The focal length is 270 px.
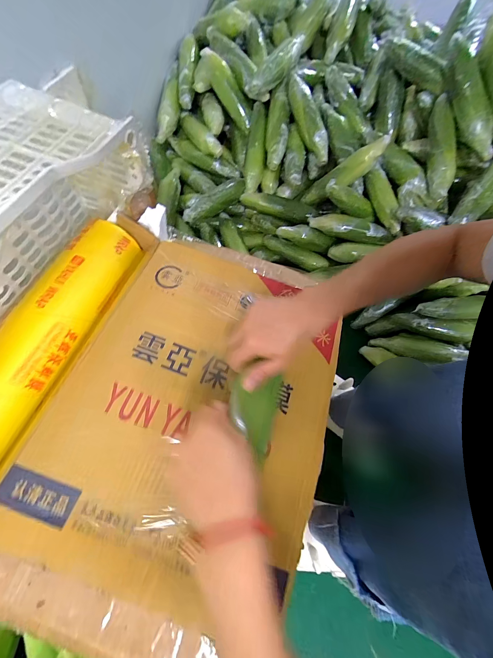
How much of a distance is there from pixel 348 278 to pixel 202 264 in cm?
22.7

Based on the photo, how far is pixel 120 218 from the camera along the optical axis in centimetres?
44.5

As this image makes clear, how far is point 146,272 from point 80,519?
1.055ft

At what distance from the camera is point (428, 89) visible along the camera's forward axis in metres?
0.62

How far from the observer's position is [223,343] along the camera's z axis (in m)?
0.38

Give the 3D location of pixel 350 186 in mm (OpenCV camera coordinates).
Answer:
(264, -363, 681)

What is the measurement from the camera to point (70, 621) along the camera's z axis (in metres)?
0.25

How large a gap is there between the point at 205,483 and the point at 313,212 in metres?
0.69

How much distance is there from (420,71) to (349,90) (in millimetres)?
158

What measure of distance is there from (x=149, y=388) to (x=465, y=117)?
0.84m

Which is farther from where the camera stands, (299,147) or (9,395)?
(299,147)

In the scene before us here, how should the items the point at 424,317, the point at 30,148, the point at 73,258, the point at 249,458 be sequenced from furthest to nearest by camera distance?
the point at 424,317
the point at 73,258
the point at 30,148
the point at 249,458

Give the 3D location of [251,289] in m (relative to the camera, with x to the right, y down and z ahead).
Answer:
(0.008, -0.063, 0.430)

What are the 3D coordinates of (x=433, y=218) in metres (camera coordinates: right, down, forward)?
(0.428, -0.253, 0.614)

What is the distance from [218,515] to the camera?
19.5cm

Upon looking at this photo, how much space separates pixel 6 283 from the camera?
1.277 feet

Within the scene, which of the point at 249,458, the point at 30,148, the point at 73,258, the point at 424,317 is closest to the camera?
the point at 249,458

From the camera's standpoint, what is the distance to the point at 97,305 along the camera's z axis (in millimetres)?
419

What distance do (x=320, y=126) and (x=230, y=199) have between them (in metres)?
0.28

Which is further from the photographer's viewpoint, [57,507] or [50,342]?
[50,342]

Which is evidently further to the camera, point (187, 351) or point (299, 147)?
point (299, 147)

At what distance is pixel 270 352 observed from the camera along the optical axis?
0.999 ft

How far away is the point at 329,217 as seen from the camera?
0.69 metres
